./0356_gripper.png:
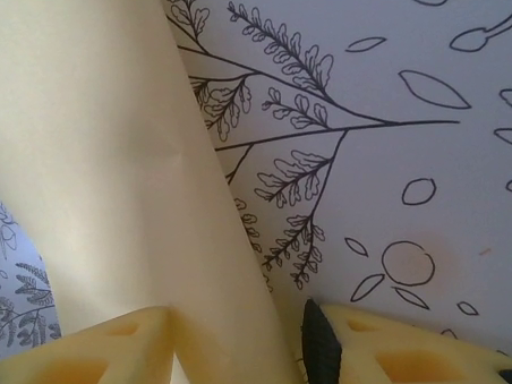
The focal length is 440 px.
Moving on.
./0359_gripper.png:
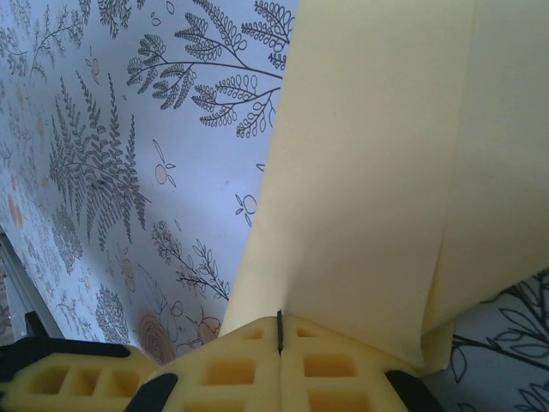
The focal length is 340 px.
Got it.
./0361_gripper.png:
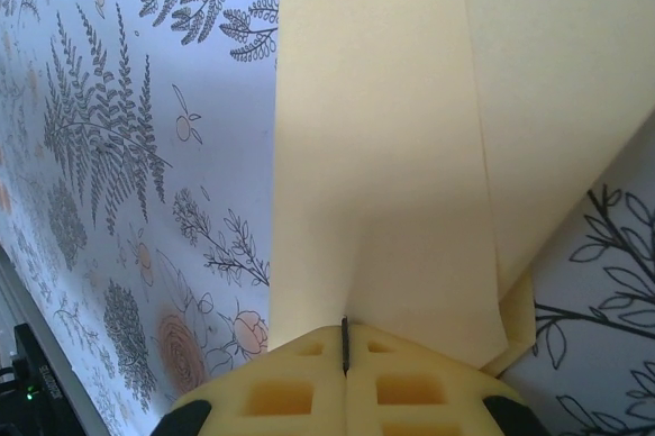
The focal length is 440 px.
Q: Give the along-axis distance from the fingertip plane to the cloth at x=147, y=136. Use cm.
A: 7.6 cm
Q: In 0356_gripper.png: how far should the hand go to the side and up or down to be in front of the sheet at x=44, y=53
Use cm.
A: 4.7 cm left and 4.9 cm up
